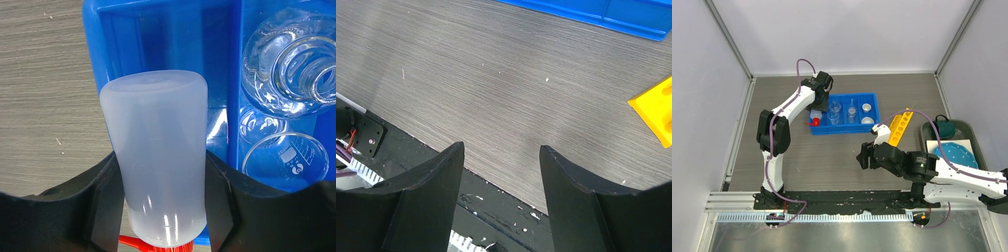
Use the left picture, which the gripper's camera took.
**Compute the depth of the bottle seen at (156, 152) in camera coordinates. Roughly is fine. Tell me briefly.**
The estimated depth of the bottle seen at (156, 152) from the camera is 10 cm.

